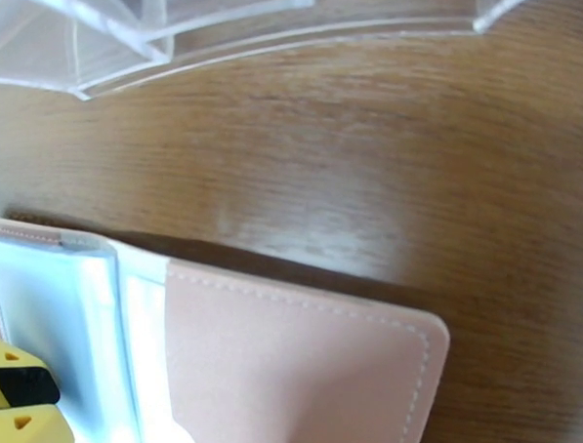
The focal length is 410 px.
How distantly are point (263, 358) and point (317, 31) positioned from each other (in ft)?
0.21

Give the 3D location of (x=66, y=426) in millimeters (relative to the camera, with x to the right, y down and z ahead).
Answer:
(-64, 55, 91)

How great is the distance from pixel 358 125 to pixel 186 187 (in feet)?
0.12

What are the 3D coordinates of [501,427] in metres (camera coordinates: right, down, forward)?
(0.043, 0.041, 0.067)

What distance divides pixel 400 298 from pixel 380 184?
2.0 centimetres

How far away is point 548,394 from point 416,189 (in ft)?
0.16

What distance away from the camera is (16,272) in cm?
10.6

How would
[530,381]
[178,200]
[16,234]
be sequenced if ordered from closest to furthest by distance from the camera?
[530,381] → [178,200] → [16,234]

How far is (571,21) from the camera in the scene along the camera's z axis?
0.161 feet

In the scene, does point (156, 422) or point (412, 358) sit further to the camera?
point (156, 422)

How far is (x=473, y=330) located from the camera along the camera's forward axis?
6.7 centimetres

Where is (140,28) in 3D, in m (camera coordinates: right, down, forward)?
(-0.034, -0.045, 0.081)

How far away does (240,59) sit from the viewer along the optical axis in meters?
0.07

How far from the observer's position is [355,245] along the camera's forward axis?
73mm

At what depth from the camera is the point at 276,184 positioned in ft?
0.25

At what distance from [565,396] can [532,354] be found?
13mm

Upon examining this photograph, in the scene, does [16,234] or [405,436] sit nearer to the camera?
[405,436]

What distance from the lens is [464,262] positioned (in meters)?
0.07

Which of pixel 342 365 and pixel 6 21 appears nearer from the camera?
pixel 342 365

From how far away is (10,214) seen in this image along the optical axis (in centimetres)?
11.7

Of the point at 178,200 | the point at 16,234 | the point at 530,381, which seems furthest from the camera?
the point at 16,234

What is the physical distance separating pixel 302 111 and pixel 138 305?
57 mm

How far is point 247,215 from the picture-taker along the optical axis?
0.262 ft
